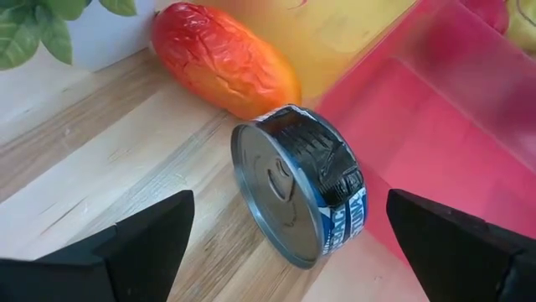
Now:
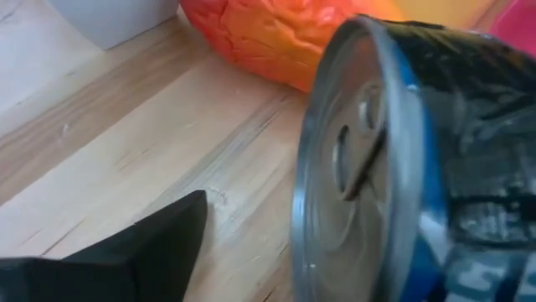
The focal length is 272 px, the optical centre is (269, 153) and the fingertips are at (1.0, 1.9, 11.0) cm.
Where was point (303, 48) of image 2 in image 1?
[233, 93]
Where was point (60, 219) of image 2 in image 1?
[69, 196]
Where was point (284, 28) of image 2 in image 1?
[222, 81]
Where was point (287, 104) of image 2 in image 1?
[227, 120]
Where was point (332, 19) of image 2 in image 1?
[251, 80]
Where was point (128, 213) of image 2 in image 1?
[118, 191]
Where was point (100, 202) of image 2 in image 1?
[98, 184]
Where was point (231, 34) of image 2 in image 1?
[190, 78]
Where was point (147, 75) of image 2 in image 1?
[127, 94]
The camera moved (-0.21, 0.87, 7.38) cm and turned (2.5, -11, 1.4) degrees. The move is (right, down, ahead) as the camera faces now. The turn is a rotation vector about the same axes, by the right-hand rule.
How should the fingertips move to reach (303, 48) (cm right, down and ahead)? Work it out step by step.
Same point in image 1: (233, 93)
Lens distortion: small
With the camera's turn undone = (233, 93) rotated by (-2.5, 11, -1.4) degrees = (284, 106)
Shift in y = 106 − 48 = 58 px
Pixels from centre = 106 − 153 = -47 px
Depth = (focal length × move down − pixels from centre × move ahead) ÷ shift = (272 × 0.87 − (-47) × 7.38) ÷ 58 = (236.64 − (-346.86)) ÷ 58 = 583.5 ÷ 58 = 10.1 cm
Right of the camera = (x − centre x) × depth ÷ focal length = (303 − 269) × 10.1 ÷ 272 = 1.3 cm
Down from the camera = (y − centre y) × depth ÷ focal length = (48 − 153) × 10.1 ÷ 272 = -3.9 cm
Offset = (right, down, depth) − fingertips = (1.3, -3.9, 10.1) − (1.0, 1.9, 11.0) = (0.3, -5.8, -0.9) cm
Between the fingers? no
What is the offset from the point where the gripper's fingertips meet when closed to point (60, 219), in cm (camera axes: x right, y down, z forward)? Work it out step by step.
Same point in image 1: (69, 196)
Lens distortion: small
With the camera's turn undone = (69, 196) rotated by (-2.5, 11, -1.4) degrees = (140, 207)
Shift in x = 140 − 60 = 80 px
Pixels from centre = 140 − 269 = -129 px
Depth = (focal length × move right − pixels from centre × move ahead) ÷ shift = (272 × (-0.21) − (-129) × 7.38) ÷ 80 = (-57.12 − (-952.02)) ÷ 80 = 894.9 ÷ 80 = 11.2 cm
Right of the camera = (x − centre x) × depth ÷ focal length = (60 − 269) × 11.2 ÷ 272 = -8.6 cm
Down from the camera = (y − centre y) × depth ÷ focal length = (219 − 153) × 11.2 ÷ 272 = 2.7 cm
Offset = (right, down, depth) − fingertips = (-8.6, 2.7, 11.2) − (1.0, 1.9, 11.0) = (-9.6, 0.8, 0.2) cm
Between the fingers? no
